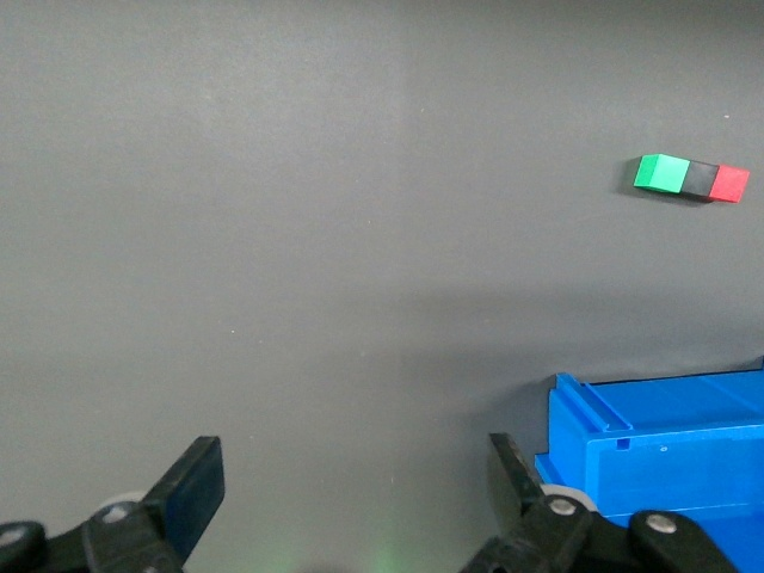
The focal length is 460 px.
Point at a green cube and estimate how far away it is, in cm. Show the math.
Location: (661, 172)
Edges: (657, 190), (666, 155)
Size in pixels = √((666 - 657)² + (190 - 155)²) = 36 px
Real size ≈ 3.7 cm
Distance from the camera = focal length · real size / size in pixels = 460 · 3.7 / 36 = 47.3 cm
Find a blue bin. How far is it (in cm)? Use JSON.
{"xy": [635, 432], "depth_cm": 45.1}
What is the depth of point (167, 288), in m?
0.544
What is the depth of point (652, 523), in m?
0.097
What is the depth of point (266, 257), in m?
0.539
